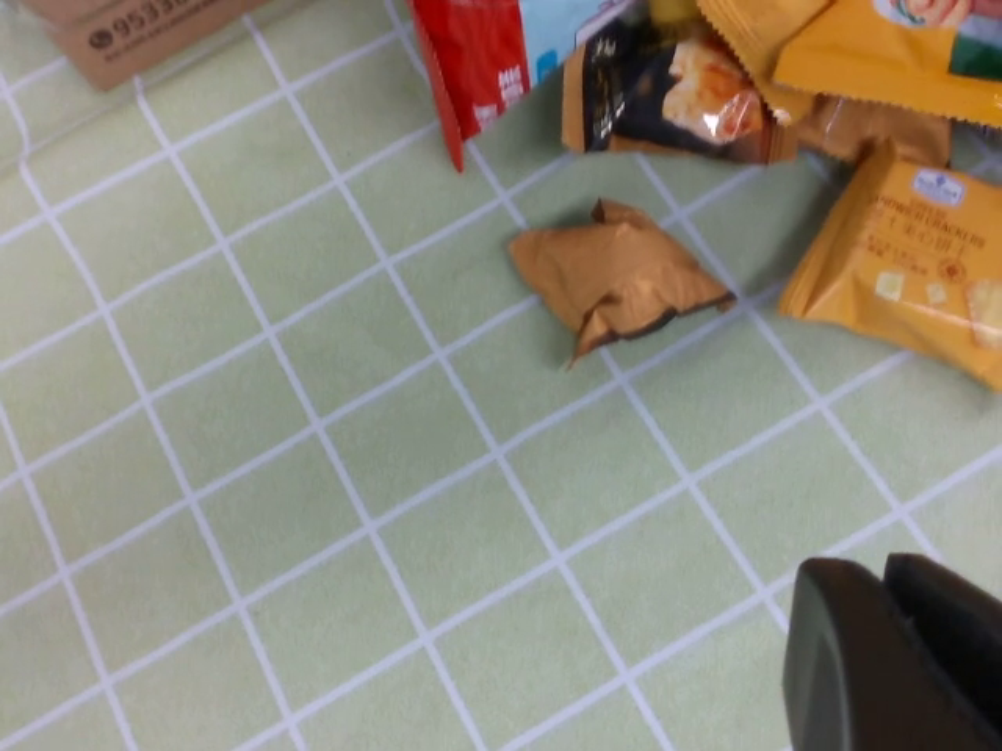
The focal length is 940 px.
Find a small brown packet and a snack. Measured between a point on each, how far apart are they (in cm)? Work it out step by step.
Small brown packet: at (614, 277), depth ≈ 29.1 cm
Snack: at (902, 265), depth ≈ 28.9 cm
Offset in the image plane ≈ 8.7 cm
Depth offset = 29.1 − 28.9 = 0.2 cm
Straight-line distance = √(offset in the image plane² + depth offset²) = √(8.7² + 0.2²) = 8.7 cm
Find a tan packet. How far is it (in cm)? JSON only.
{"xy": [756, 27], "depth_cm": 30.1}
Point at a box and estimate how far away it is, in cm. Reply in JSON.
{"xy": [113, 39], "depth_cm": 35.4}
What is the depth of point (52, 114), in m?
0.38
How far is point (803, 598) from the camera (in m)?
0.11
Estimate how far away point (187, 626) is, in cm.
30.7
